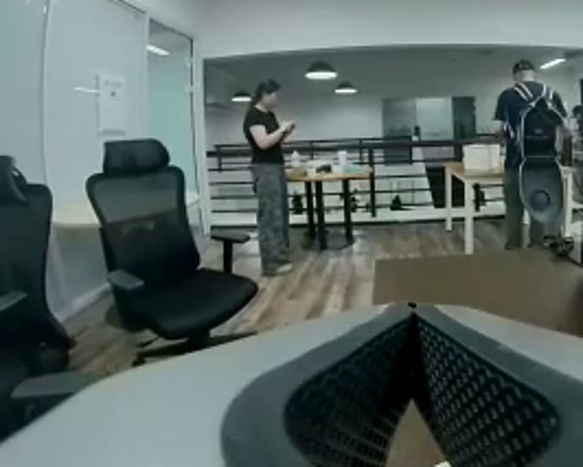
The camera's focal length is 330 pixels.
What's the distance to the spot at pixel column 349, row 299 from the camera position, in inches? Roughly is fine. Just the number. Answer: 92
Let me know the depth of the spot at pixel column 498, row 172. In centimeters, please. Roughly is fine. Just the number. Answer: 231
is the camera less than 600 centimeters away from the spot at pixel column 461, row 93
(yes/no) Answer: Yes.
